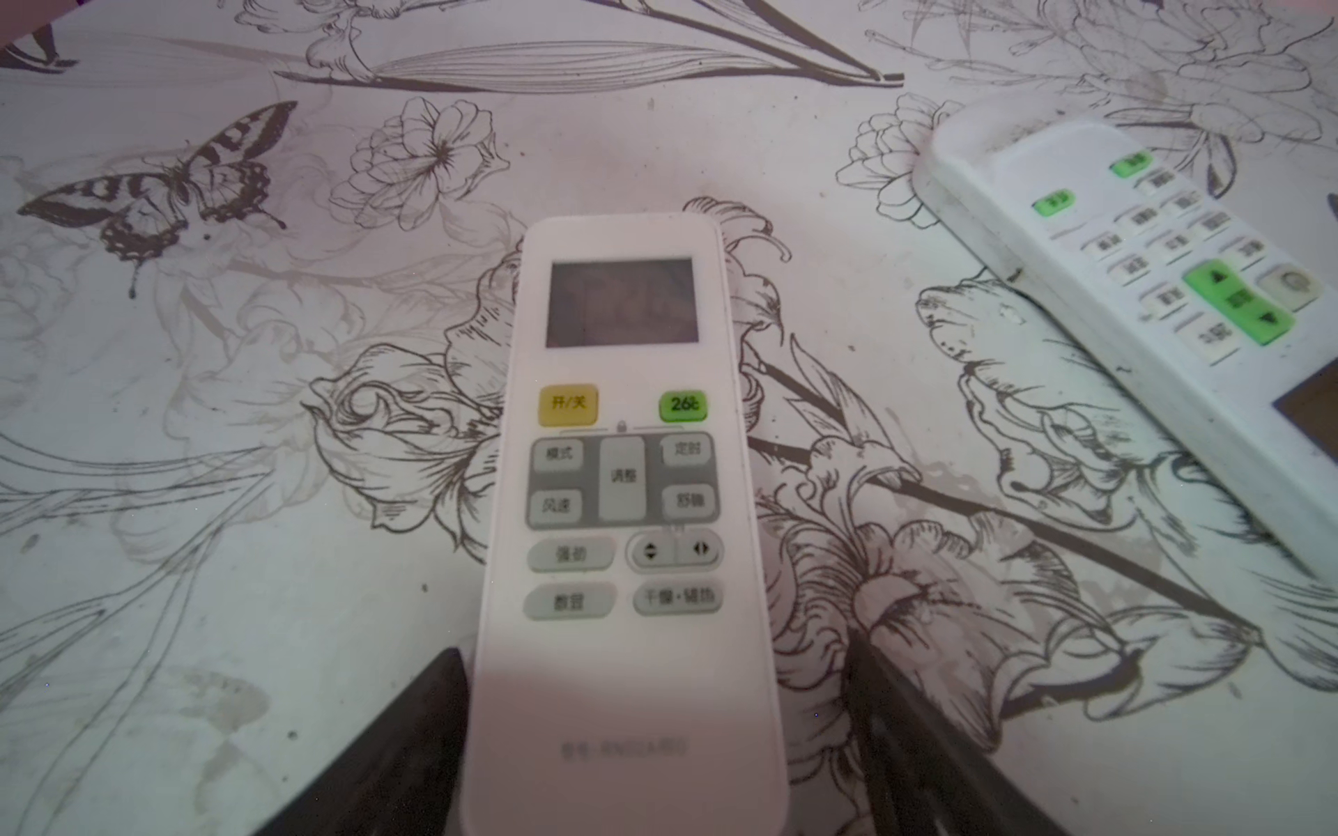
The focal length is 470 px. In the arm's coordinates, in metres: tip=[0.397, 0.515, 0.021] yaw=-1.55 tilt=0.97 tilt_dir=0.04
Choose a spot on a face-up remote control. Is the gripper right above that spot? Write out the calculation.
Face-up remote control: pixel (622, 471)
Spot straight below the gripper: (651, 676)
Error right in the picture ≈ -0.005 m
Error up in the picture ≈ 0.035 m
Picture right, in the arm's axes = (cos(yaw), sin(yaw)) = (cos(-1.55), sin(-1.55)) = (0.021, -1.000)
Picture up, in the arm's axes = (-sin(yaw), cos(yaw)) = (1.000, 0.021)
Move = error right × picture right + error up × picture up = -0.005 × (0.021, -1.000) + 0.035 × (1.000, 0.021) = (0.035, 0.006) m
New position = tip + move = (0.397, 0.515) + (0.035, 0.006) = (0.432, 0.521) m
Distance to move = √(0.035² + 0.006²) = 0.036 m
Lined up (within 0.02 m)? 0.036 ≥ 0.02, so no
